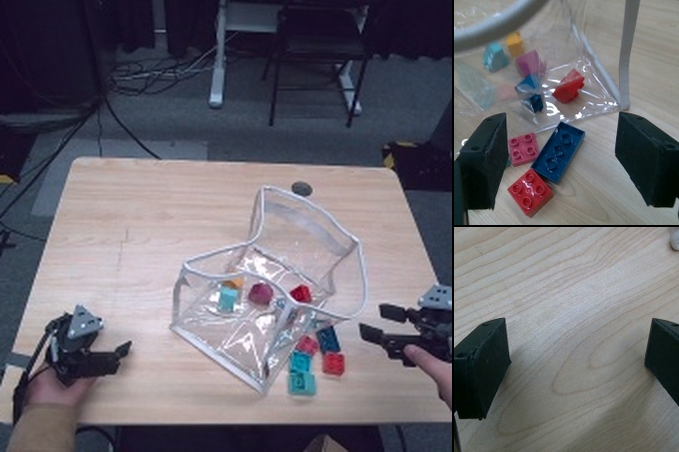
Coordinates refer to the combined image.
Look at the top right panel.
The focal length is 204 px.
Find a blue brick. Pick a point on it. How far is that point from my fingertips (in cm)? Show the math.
Where the fingertips would meet: at (560, 124), depth ~ 11.2 cm
Blue brick: at (558, 151), depth ~ 22.1 cm
Ahead = object depth - fingertip depth = 22.1 - 11.2 = 10.9 cm
Right of the fingertips ~ 0.6 cm
Down from the fingertips ~ 3.6 cm
Total distance = sqrt(ahead**2 + right**2 + down**2) = sqrt(10.9**2 + 0.6**2 + 3.6**2) = 11.5 cm
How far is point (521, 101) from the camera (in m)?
0.276
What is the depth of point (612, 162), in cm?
21.3
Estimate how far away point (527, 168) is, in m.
0.224
